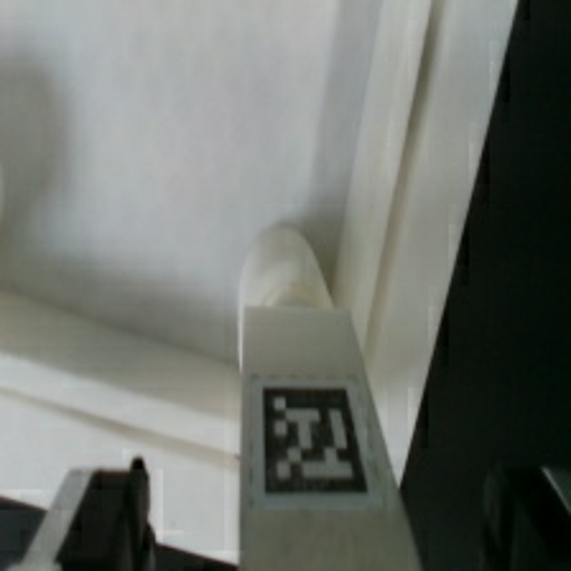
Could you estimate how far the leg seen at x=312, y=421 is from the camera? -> That's 8.6 centimetres.
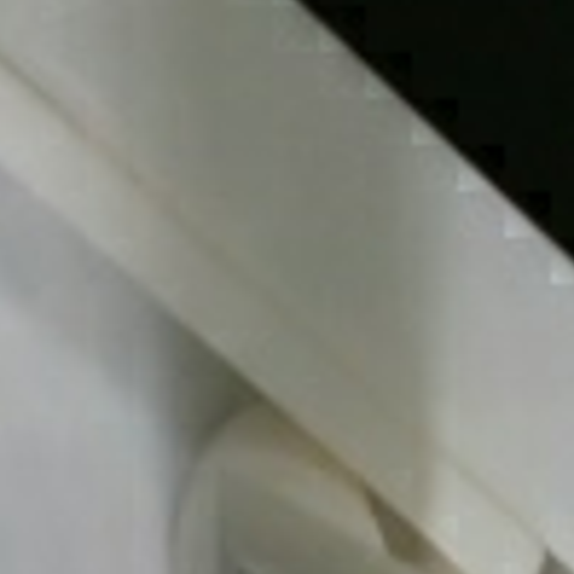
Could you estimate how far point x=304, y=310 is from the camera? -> That's 11.5 centimetres.
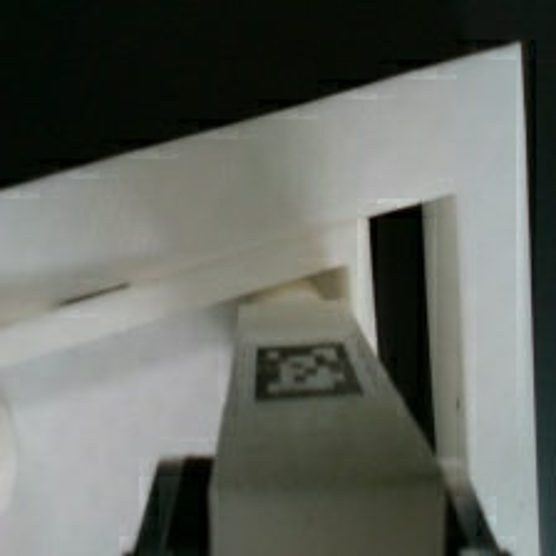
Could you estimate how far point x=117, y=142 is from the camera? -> That's 13.4 centimetres.
